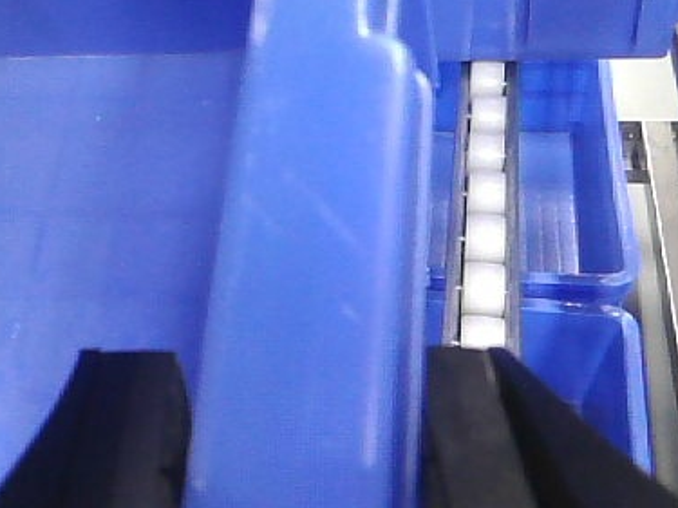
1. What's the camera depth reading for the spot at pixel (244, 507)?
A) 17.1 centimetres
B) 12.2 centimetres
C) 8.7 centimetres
C
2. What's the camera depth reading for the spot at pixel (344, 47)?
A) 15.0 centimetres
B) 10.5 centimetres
B
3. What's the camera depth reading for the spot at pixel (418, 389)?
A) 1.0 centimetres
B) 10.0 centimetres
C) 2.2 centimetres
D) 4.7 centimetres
B
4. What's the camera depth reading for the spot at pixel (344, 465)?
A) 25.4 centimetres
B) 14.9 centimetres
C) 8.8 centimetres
C
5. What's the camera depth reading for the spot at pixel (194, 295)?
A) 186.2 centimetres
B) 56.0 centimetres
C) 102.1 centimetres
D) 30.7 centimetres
D
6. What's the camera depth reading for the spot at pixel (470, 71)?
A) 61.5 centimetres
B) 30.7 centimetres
A
